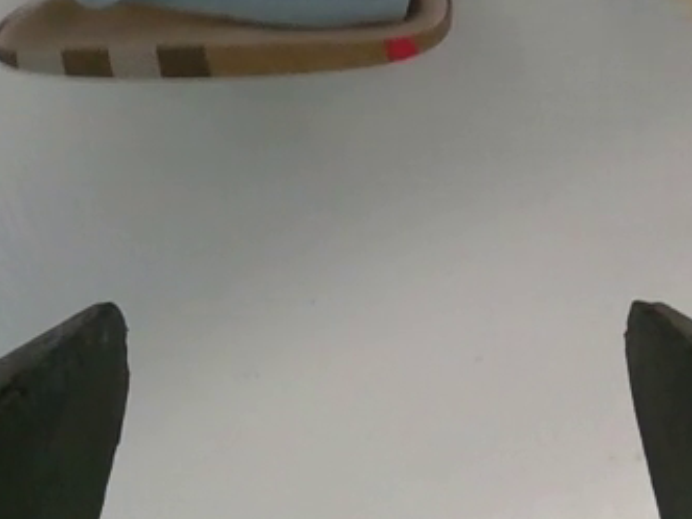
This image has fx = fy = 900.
### What's the distance to the spot at (426, 226) from the camera position?
12.9 inches

### Find the depth of the spot at (520, 382).
12.7 inches

### Guess how far the spot at (169, 328) is from the lens.
13.5 inches

### Are the camera and the spot at (153, 392) separated by more than 8 inches? Answer yes or no.
yes

### Report the depth value at the spot at (367, 234).
13.1 inches

### What's the 3D distance the spot at (340, 86) to the spot at (169, 328)?
4.4 inches

### What's the camera depth reading for the spot at (340, 86)?
13.2 inches

### the depth at the spot at (55, 253)?
13.8 inches

